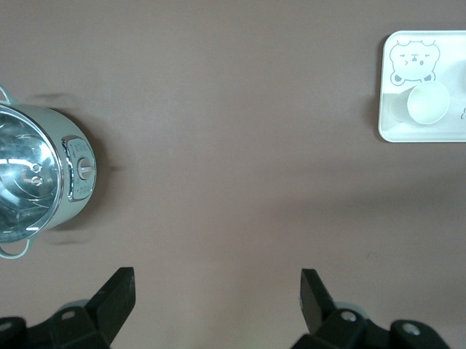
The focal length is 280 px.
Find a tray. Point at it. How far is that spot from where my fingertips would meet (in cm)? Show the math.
Where the fingertips would meet: pixel (217, 284), depth: about 16.4 cm
Tray: pixel (418, 57), depth: about 57.4 cm
Ahead = object depth - fingertip depth = 57.4 - 16.4 = 41.0 cm
Right of the fingertips: about 38.6 cm
Down from the fingertips: about -30.9 cm
Straight-line distance = sqrt(ahead^2 + right^2 + down^2) = sqrt(41.0^2 + 38.6^2 + (-30.9)^2) = 64.2 cm
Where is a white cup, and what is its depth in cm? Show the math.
Position in the image: (424, 103)
Edges: (420, 83), (420, 123)
Size in pixels = 123 - 83 = 40 px
Physical size: about 7.5 cm
Depth = focal length * physical size / size in pixels = 280 * 7.5 / 40 = 52.5 cm
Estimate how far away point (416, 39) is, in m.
0.569
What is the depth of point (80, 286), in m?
0.643
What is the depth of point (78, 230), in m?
0.625
